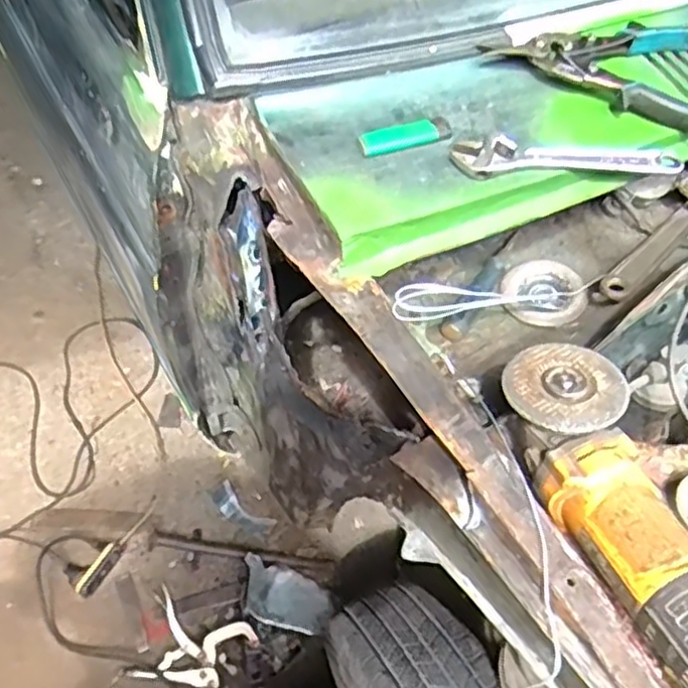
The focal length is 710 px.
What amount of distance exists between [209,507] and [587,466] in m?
1.160

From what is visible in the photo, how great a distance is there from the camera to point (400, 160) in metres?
0.615

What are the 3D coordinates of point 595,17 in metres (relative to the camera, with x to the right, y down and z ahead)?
(0.246, -0.319, 0.695)

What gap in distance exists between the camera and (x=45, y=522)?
147.5 cm

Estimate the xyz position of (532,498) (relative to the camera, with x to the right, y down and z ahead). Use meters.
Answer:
(0.128, 0.105, 0.485)

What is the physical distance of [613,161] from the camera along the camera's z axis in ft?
2.042

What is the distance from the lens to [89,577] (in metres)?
1.403

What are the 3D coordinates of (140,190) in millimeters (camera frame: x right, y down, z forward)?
(-200, -151, 708)

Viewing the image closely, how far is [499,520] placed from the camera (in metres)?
0.491

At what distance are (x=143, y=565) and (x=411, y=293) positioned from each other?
1076 mm

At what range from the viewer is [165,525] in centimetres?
148.5

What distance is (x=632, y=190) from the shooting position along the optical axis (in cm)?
73.0

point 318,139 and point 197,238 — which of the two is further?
point 197,238

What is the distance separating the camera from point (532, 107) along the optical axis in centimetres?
65.3

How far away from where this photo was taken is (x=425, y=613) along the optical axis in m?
0.870

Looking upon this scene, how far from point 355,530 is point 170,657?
1.398 ft

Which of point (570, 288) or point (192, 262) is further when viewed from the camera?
point (192, 262)

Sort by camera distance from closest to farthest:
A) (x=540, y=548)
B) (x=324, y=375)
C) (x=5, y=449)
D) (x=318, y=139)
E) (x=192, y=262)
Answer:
(x=540, y=548)
(x=318, y=139)
(x=192, y=262)
(x=324, y=375)
(x=5, y=449)

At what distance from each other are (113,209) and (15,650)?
96.7cm

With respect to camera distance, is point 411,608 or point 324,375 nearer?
point 411,608

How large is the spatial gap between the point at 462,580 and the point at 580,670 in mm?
178

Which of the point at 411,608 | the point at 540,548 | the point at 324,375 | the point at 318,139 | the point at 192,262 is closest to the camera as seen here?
the point at 540,548

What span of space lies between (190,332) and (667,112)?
567 mm
